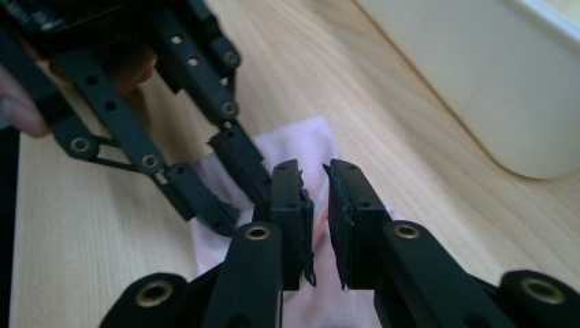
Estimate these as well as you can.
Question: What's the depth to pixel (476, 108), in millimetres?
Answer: about 175 millimetres

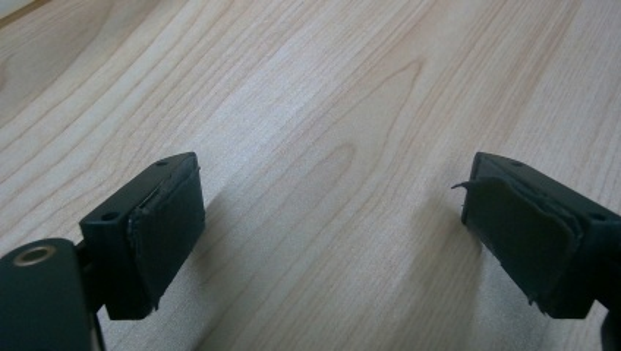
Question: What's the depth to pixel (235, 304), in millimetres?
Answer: about 89 millimetres

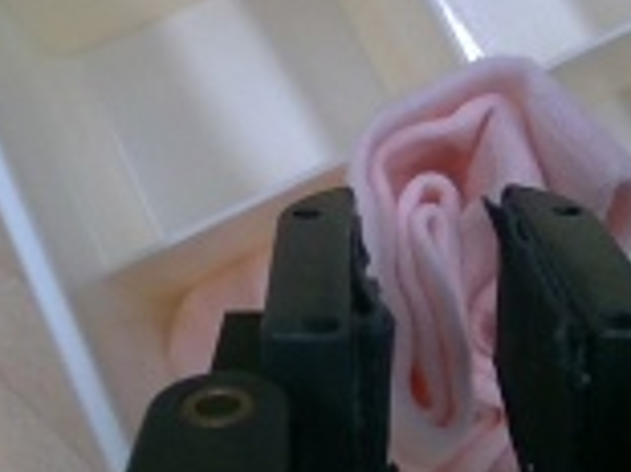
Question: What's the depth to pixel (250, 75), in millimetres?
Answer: about 185 millimetres

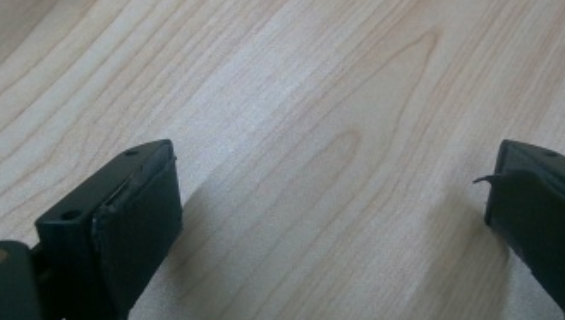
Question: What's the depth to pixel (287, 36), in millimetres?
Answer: about 126 millimetres

